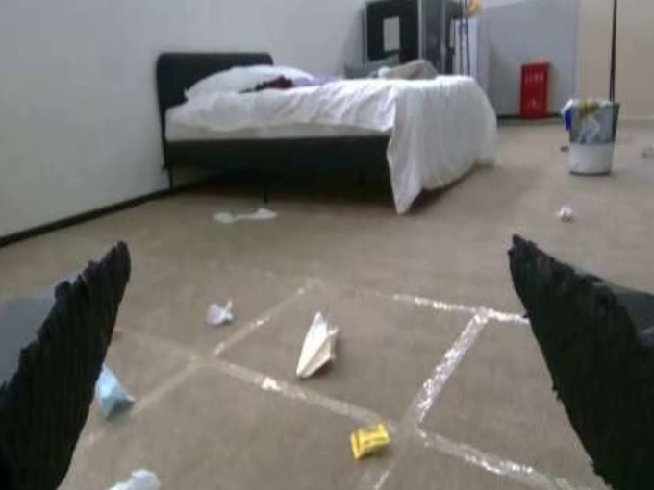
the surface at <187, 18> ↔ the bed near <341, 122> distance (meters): 1.79
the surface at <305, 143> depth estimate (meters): 2.96
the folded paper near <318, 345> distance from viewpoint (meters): 1.29
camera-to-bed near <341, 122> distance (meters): 2.77
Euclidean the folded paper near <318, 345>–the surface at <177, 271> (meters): 0.99
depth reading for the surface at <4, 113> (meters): 2.61
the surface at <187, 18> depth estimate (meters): 3.76
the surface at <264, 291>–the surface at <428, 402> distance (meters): 0.82
